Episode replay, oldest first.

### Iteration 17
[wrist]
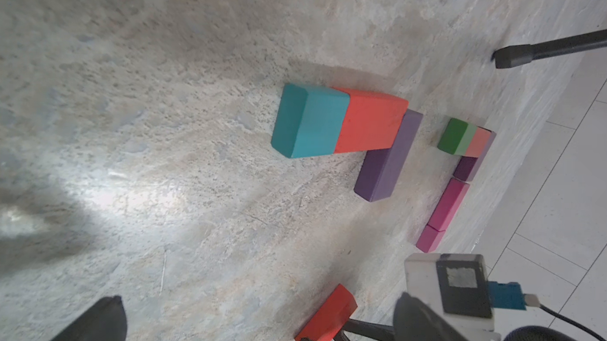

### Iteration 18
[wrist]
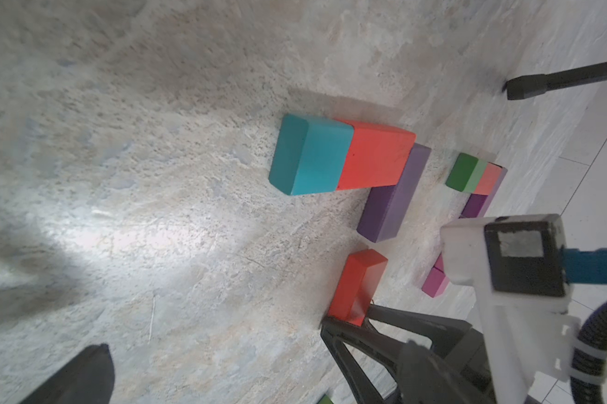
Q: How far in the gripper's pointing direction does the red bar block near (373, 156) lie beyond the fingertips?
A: 7.9 centimetres.
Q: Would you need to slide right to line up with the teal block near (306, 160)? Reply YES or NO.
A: YES.
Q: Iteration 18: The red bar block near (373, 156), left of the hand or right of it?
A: Right.
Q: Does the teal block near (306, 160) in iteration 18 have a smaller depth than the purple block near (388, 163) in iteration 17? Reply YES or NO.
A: YES.
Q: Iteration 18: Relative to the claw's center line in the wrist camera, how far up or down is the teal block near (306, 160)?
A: Up 3.9 centimetres.
